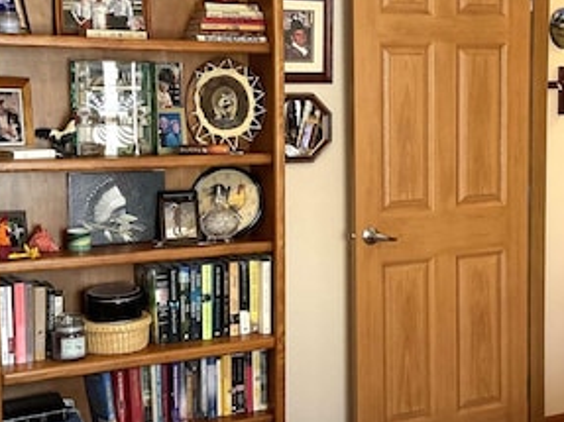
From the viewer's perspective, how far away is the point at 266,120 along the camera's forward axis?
11.6 ft

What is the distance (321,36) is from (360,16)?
0.19 metres

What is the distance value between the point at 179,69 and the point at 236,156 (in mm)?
365

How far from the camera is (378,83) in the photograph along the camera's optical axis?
148 inches

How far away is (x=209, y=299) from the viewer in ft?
11.5

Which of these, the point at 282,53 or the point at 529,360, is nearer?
the point at 282,53

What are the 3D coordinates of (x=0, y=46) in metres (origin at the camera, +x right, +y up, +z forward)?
(-0.84, 0.50, 3.25)

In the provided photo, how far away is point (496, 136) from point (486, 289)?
0.61m

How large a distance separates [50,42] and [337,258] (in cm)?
137

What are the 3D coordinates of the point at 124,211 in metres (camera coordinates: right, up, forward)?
(-0.52, 0.00, 3.55)

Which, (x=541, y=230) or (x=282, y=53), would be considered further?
(x=541, y=230)

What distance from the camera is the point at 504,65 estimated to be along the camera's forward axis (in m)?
3.99

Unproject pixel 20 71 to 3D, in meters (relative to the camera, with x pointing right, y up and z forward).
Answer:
(-0.82, 0.44, 3.39)

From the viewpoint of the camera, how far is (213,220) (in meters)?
3.52

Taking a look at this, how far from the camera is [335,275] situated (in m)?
3.95

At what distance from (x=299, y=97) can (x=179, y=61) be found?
48 cm

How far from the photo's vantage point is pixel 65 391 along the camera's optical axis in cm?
354

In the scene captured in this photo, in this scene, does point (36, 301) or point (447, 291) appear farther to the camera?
point (447, 291)

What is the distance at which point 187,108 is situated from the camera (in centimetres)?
356

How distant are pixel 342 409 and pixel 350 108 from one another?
1.15m

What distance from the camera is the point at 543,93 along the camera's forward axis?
415cm
